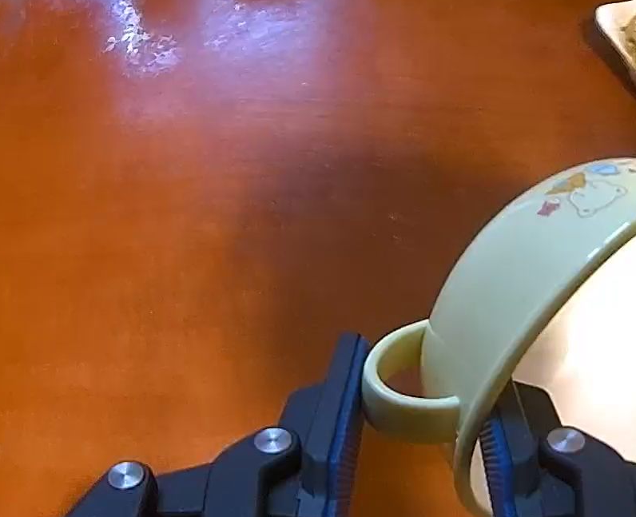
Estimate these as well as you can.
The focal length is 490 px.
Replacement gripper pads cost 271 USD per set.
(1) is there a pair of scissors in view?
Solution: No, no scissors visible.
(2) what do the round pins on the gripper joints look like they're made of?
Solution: They look like shiny silver metal.
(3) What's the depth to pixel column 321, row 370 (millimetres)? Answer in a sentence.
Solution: It's about 237 millimeters away.
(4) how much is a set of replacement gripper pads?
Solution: 271 USD
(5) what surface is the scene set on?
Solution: It's a glossy reddish-brown wooden tabletop.
